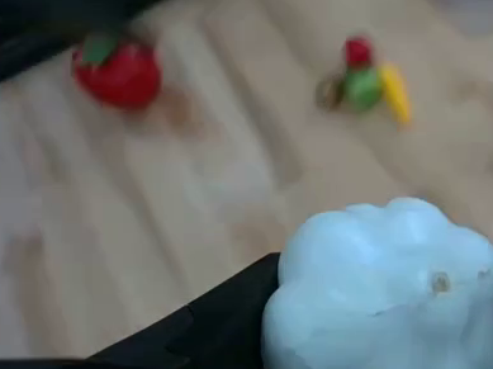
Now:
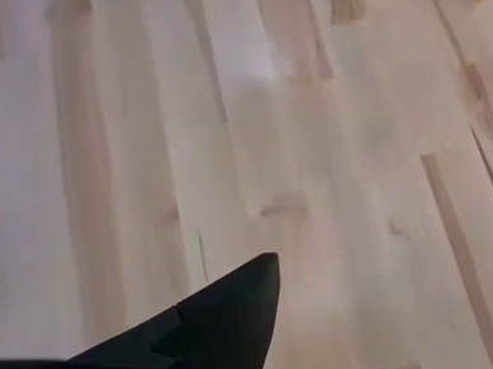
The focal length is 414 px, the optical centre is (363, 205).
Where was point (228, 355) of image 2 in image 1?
on the gripper
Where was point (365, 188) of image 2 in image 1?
hidden
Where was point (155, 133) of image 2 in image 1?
hidden
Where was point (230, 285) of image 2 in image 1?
on the gripper
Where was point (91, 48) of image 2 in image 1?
[53, 288]
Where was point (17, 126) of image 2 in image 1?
out of view
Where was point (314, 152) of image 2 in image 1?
hidden
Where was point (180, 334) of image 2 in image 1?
on the gripper
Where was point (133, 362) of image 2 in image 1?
on the gripper
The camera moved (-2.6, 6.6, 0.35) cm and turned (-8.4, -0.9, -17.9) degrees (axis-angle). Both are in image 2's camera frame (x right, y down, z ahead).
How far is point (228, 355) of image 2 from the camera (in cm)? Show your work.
Match in image 1: it moves with the camera, so can't triangulate
Depth ≈ 7.3 cm
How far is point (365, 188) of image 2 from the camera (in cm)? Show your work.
Match in image 1: hidden, so can't triangulate
Depth ≈ 29.7 cm
